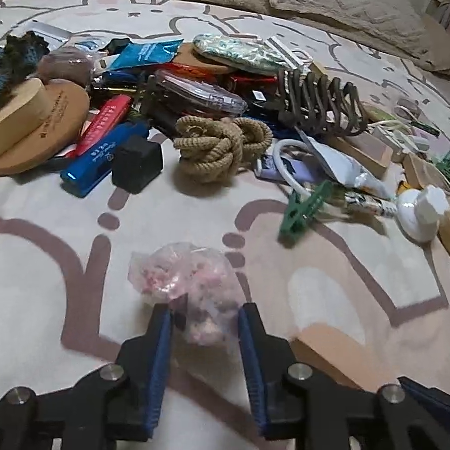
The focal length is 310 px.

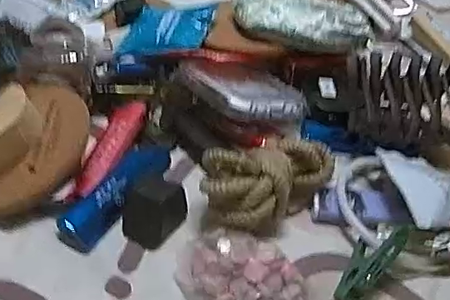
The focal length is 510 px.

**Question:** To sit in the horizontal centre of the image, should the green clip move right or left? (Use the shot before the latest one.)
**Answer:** Left

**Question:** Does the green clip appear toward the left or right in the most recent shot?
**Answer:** Right

